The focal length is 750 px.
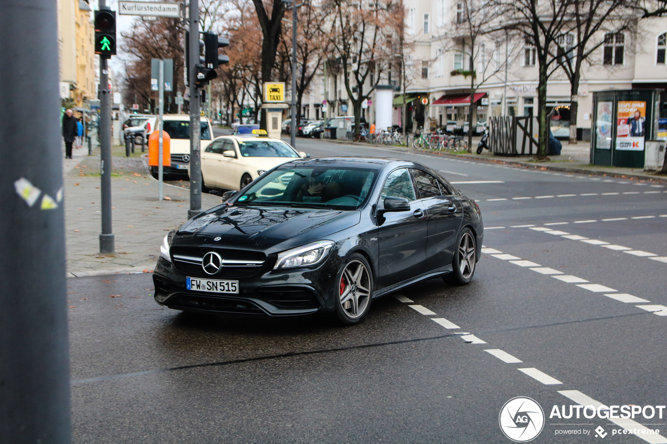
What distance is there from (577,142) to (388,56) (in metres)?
16.7

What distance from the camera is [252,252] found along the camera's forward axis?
19.4ft

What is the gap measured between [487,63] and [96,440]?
52.2 m

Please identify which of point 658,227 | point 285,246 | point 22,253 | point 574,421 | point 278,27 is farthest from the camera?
point 278,27

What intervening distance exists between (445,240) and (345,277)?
1.98 meters

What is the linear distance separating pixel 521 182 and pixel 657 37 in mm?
32039

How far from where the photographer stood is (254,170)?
16703 mm

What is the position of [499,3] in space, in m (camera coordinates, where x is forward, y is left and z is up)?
(29.91, -6.58, 8.69)

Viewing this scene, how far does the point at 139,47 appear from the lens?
181 ft

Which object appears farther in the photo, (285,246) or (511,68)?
(511,68)

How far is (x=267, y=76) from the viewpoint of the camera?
2841cm

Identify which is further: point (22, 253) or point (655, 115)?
point (655, 115)

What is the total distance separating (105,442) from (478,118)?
200ft

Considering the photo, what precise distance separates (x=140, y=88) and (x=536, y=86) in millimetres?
43779

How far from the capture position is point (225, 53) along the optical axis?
192 ft

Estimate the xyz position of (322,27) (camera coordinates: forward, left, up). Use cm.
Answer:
(6019, 91, 1559)

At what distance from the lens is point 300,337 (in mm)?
6059

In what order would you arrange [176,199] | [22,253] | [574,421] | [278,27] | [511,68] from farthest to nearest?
[511,68] → [278,27] → [176,199] → [574,421] → [22,253]

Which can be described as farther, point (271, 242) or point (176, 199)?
point (176, 199)

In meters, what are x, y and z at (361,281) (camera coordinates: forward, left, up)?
(6.55, -0.25, -0.51)

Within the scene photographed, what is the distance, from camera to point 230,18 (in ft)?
181

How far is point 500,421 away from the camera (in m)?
4.29

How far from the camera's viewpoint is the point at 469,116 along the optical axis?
43.3m
